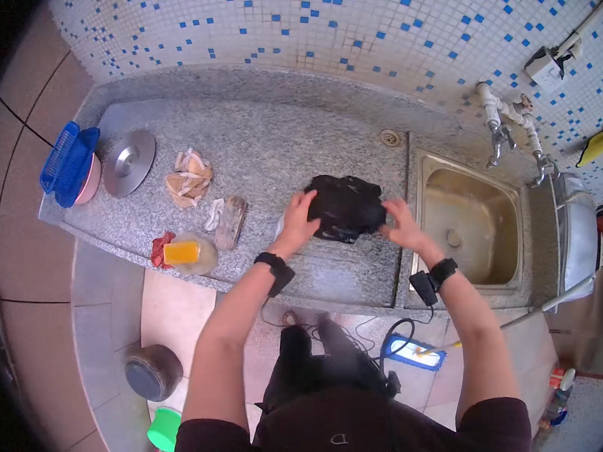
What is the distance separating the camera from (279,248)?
16.71 inches

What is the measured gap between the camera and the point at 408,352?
4.315 ft

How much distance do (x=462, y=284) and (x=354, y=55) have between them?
56.9cm

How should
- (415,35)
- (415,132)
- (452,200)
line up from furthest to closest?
(452,200)
(415,132)
(415,35)

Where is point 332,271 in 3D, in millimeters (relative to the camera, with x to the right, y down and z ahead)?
(77, 116, 584)

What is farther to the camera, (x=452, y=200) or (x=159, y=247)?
(x=452, y=200)

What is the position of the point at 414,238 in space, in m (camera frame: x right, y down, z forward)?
(0.219, 0.025, 0.415)

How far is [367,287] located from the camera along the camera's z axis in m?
0.58

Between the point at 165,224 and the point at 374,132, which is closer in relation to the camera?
the point at 165,224

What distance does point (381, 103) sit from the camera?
58.9 cm

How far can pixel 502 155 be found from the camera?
0.62m

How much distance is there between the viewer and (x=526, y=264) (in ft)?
2.06

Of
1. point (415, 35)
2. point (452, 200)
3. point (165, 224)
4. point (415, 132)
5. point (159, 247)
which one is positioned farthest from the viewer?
point (452, 200)

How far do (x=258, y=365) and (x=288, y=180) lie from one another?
1.26m

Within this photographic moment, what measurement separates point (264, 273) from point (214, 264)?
0.23 m

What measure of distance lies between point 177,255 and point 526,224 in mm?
1321

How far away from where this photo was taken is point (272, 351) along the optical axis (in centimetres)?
132.3

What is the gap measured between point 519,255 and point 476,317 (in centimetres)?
73.0

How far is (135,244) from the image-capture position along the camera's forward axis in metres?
0.58

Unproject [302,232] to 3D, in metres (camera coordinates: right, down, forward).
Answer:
(0.002, 0.014, 0.464)

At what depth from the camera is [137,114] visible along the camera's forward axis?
0.61 meters

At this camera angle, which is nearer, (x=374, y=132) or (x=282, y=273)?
(x=282, y=273)

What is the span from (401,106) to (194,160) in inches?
23.96
